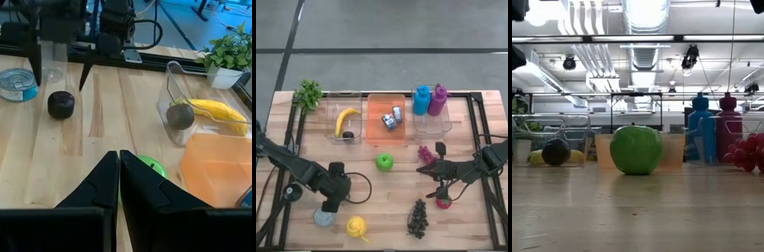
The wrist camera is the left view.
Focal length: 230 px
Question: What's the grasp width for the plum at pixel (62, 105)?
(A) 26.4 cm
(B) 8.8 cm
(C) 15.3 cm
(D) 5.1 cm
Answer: (D)

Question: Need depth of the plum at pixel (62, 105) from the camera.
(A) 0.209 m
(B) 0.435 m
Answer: (B)

